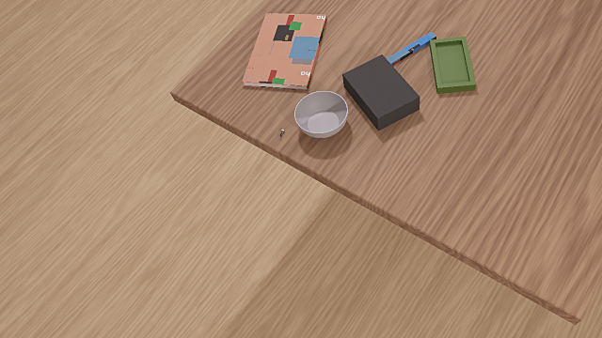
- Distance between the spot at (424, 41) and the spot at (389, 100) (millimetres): 183
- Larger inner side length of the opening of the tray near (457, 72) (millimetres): 103
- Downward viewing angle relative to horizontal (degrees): 57
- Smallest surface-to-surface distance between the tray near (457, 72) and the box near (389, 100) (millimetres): 46
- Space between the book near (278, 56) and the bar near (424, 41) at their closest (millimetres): 138
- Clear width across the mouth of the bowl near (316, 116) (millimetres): 93
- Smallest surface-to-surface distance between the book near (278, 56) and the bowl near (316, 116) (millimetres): 46
